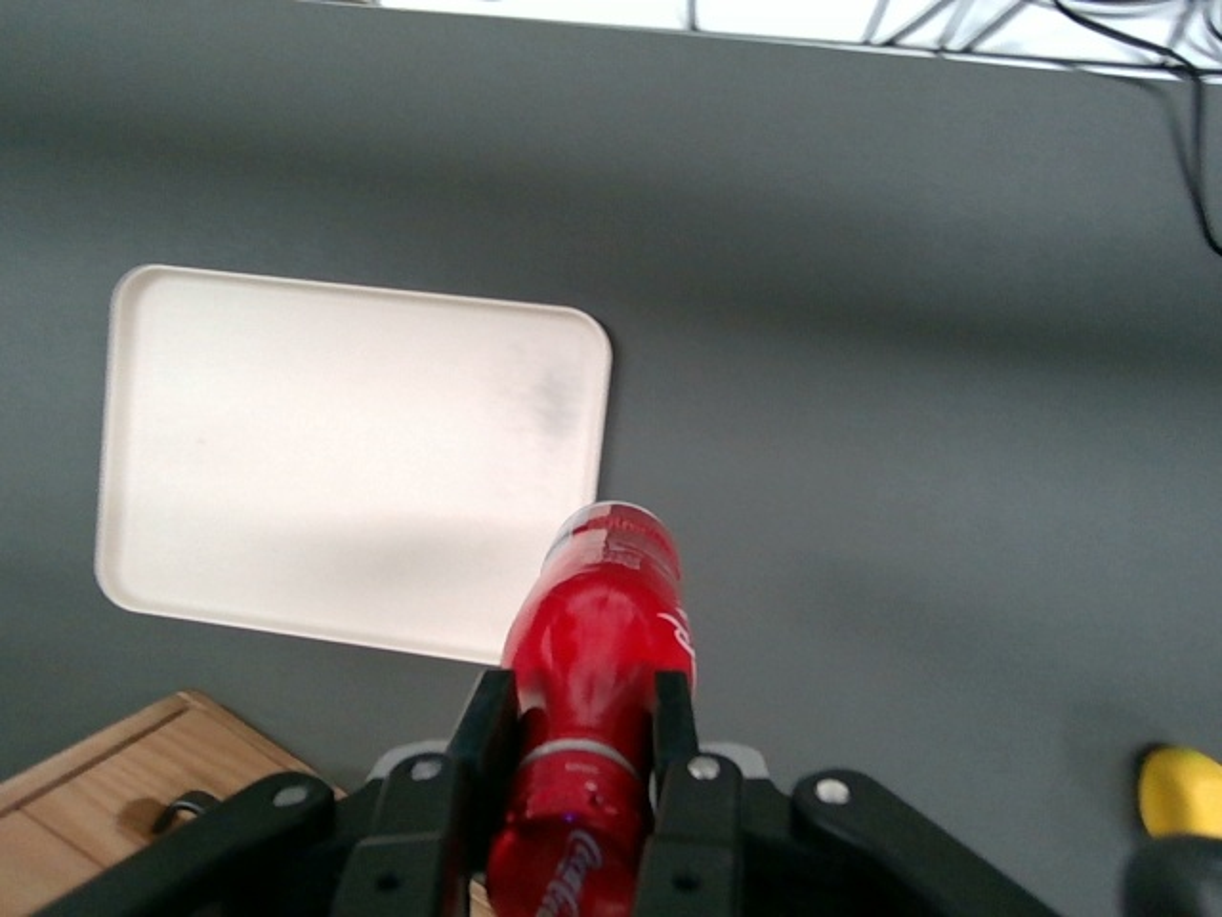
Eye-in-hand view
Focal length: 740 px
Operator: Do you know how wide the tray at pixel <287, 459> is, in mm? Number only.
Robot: 270
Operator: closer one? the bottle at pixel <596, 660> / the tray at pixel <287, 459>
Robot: bottle
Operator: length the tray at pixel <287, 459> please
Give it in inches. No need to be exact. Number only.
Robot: 15
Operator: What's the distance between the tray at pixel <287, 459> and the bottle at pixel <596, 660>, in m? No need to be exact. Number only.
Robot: 0.48
